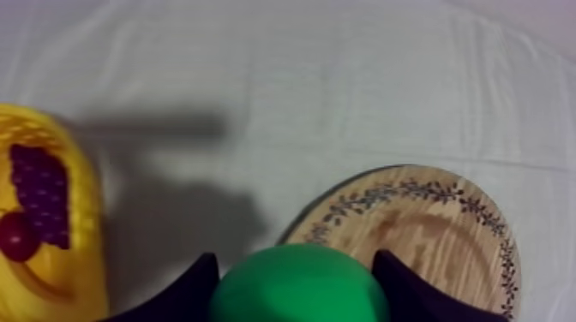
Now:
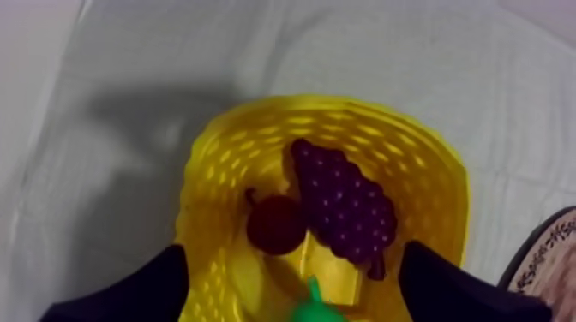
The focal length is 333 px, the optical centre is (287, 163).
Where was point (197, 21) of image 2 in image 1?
out of view
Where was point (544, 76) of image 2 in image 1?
[319, 32]
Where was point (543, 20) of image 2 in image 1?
out of view
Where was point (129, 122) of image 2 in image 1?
out of view
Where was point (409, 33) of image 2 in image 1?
[132, 32]
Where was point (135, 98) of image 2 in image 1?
out of view
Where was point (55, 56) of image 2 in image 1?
out of view
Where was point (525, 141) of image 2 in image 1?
[280, 115]
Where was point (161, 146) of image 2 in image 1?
out of view
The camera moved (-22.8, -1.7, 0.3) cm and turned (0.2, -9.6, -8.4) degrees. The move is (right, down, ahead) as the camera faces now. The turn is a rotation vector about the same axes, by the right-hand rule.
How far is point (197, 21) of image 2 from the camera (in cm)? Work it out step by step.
Match in image 1: out of view, so can't triangulate
Depth ≈ 33.9 cm
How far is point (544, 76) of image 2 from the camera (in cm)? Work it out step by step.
Match in image 1: (319, 32)
Lens distortion: too large to triangulate
Depth ≈ 33.0 cm
